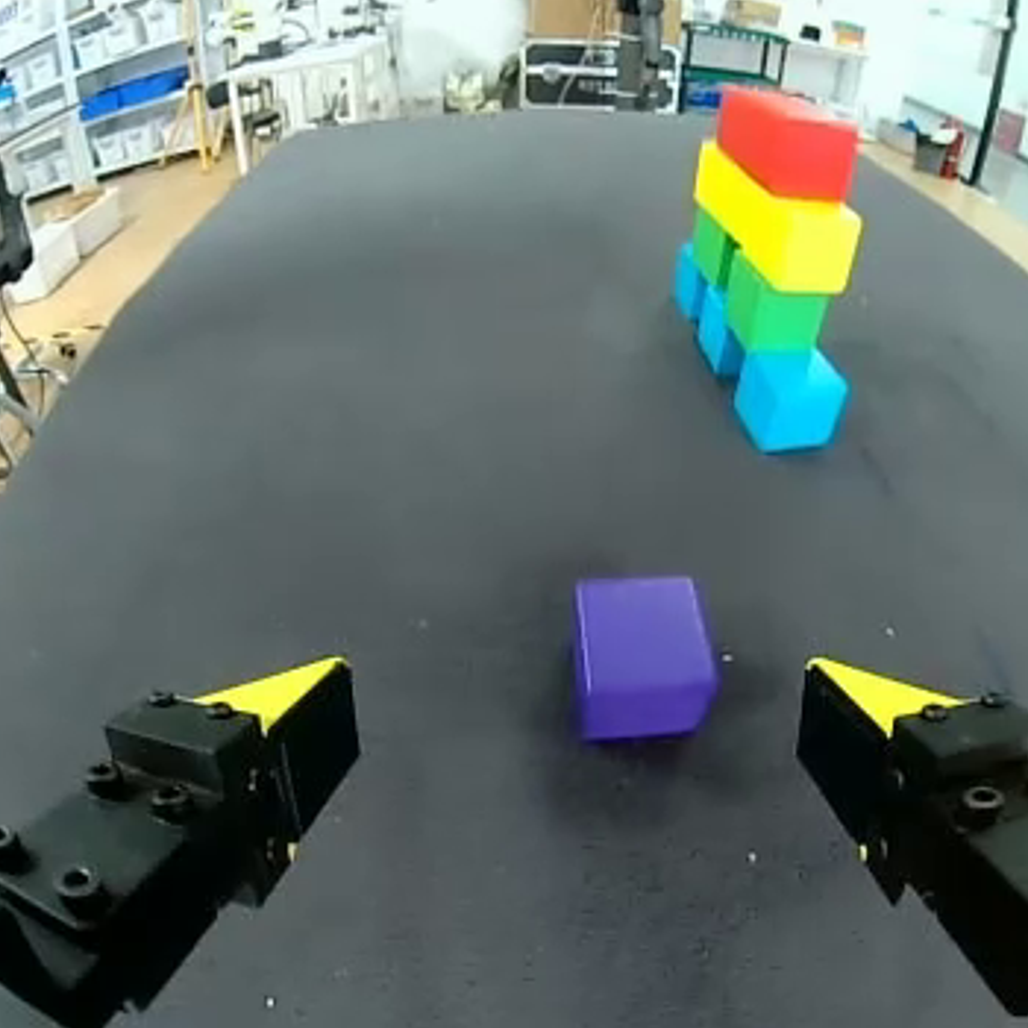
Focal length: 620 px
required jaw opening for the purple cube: 3.2 centimetres
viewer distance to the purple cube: 13.4 centimetres
